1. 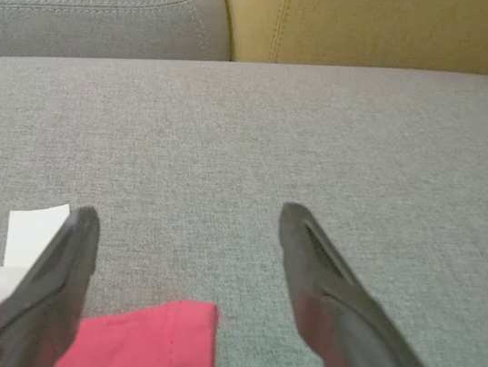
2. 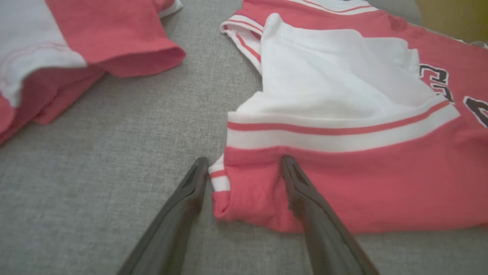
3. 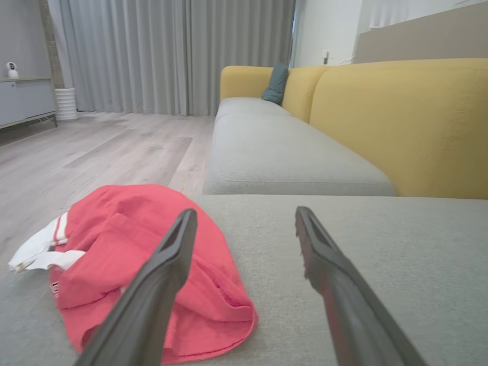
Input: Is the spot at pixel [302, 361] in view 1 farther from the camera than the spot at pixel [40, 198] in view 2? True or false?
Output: True
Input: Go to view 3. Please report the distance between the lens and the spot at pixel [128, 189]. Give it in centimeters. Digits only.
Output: 33.5
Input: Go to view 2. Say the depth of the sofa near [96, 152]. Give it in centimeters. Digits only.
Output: 9.1
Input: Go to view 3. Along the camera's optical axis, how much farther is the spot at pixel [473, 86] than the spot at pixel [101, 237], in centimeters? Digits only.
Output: 31.1
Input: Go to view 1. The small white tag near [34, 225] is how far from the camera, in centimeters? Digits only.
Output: 17.8
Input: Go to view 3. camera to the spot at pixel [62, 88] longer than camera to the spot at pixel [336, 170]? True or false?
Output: True
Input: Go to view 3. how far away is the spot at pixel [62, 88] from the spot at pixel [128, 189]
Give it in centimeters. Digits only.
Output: 348.3
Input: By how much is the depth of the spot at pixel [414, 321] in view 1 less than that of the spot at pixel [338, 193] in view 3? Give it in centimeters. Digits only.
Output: 50.5
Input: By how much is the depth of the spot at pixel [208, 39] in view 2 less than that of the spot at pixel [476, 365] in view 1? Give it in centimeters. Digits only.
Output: 3.2
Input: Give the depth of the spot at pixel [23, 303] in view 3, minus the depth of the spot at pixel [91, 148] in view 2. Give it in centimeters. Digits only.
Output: 15.9
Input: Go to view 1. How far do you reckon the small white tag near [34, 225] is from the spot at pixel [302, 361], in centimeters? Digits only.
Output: 11.8
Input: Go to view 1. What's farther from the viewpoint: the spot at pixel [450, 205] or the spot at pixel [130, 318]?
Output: spot at pixel [450, 205]
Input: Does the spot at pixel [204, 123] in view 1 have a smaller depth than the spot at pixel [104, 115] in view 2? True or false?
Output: False
